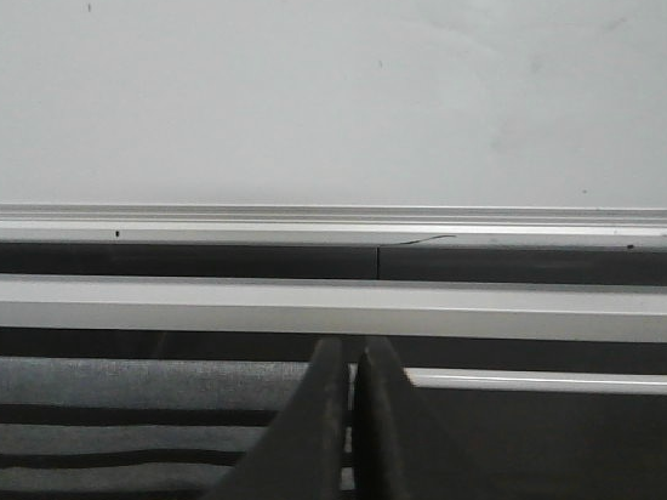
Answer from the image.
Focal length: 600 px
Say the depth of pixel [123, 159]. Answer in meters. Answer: 0.256 m
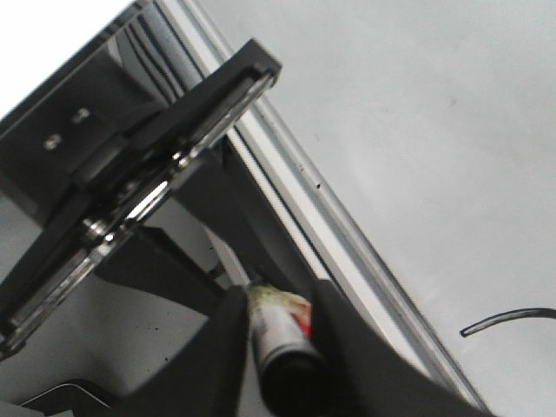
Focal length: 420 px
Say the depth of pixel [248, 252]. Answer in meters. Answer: 0.168 m
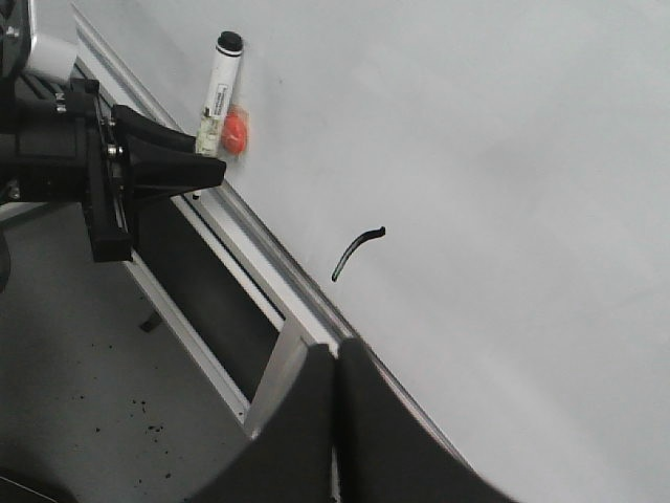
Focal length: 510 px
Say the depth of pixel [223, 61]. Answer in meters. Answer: 0.311 m
